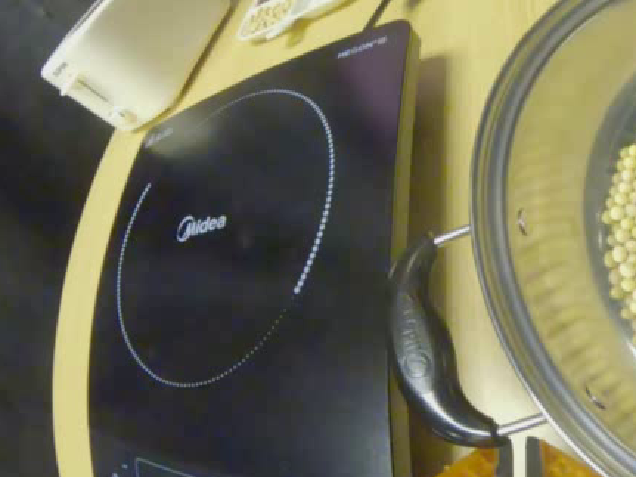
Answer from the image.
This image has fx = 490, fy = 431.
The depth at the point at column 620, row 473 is four inches.
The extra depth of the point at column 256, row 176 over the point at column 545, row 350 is five inches.
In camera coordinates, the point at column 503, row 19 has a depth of eleven inches.
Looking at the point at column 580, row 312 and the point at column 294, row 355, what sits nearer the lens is the point at column 580, row 312.
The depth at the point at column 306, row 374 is eight inches.
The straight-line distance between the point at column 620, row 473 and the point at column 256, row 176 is ten inches.
